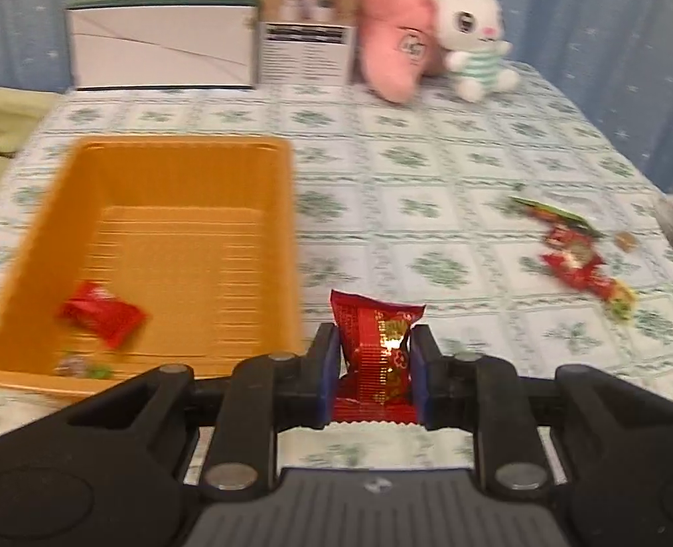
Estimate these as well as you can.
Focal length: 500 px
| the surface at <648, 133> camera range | 92.0cm. |
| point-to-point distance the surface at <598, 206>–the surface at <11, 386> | 59.5cm. |
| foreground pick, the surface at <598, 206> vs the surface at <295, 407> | The surface at <295, 407>. |
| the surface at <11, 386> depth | 24.4cm. |
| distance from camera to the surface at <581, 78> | 90.4cm. |
